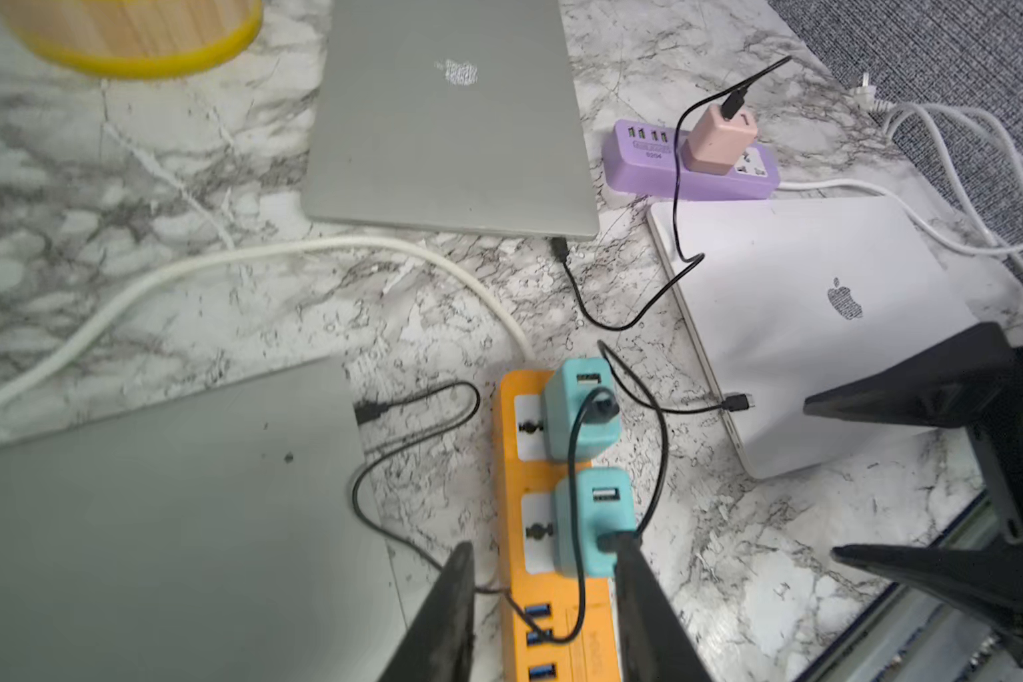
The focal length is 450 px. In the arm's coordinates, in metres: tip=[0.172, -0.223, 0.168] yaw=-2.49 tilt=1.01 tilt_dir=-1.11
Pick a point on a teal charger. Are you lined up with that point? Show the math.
Teal charger: at (604, 489)
Going straight down, the gripper lands at: (447, 568)
Offset right in the picture ≈ 0.056 m
Offset up in the picture ≈ 0.027 m
Picture right, in the arm's axes = (cos(yaw), sin(yaw)) = (cos(-2.49), sin(-2.49)) = (-0.795, -0.606)
Picture up, in the arm's axes = (-sin(yaw), cos(yaw)) = (0.606, -0.795)
Move = offset right × picture right + offset up × picture up = 0.056 × (-0.795, -0.606) + 0.027 × (0.606, -0.795) = (-0.028, -0.055) m
Target = tip + move = (0.172, -0.223) + (-0.028, -0.055) = (0.144, -0.278) m
Distance to move = √((-0.028)² + (-0.055)²) = 0.062 m
Lined up (within 0.02 m)? 0.062 ≥ 0.02, so no
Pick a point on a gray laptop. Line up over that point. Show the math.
Gray laptop: at (449, 136)
Going straight down, the gripper lands at: (447, 568)
Offset right in the picture ≈ -0.023 m
Offset up in the picture ≈ 0.273 m
Picture right, in the arm's axes = (cos(yaw), sin(yaw)) = (cos(-2.49), sin(-2.49)) = (-0.795, -0.606)
Picture up, in the arm's axes = (-sin(yaw), cos(yaw)) = (0.606, -0.795)
Move = offset right × picture right + offset up × picture up = -0.023 × (-0.795, -0.606) + 0.273 × (0.606, -0.795) = (0.184, -0.203) m
Target = tip + move = (0.172, -0.223) + (0.184, -0.203) = (0.356, -0.426) m
Distance to move = √(0.184² + (-0.203)²) = 0.274 m
Lined up before the move (within 0.02 m)? 0.274 ≥ 0.02, so no
